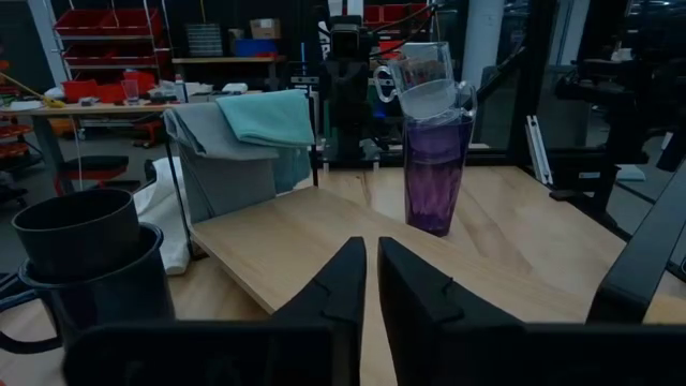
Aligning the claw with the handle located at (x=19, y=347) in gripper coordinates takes 29.8 centimetres left and 17.4 centimetres down.
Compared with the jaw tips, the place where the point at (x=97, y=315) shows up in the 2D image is lower.
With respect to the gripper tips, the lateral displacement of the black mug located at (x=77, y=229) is 20.4 centimetres left.
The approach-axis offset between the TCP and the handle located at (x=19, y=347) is 14.1 centimetres.
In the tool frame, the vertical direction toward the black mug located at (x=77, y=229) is down.
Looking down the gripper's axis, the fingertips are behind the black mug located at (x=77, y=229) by 12.7 centimetres.
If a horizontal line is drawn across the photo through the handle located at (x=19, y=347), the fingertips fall above it.
